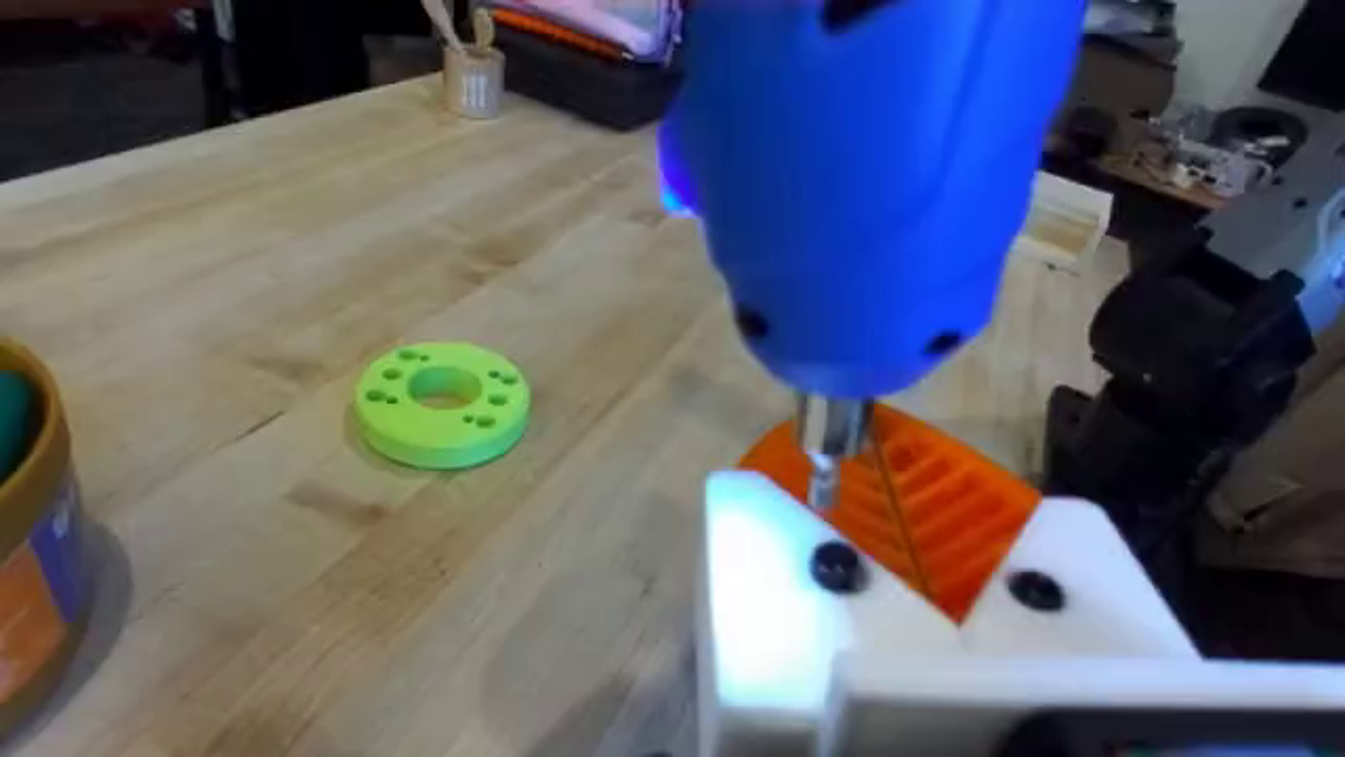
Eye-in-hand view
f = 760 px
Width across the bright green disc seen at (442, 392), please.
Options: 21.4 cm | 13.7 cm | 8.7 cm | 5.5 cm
8.7 cm
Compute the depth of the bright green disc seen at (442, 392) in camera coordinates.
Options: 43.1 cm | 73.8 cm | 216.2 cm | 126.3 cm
43.1 cm
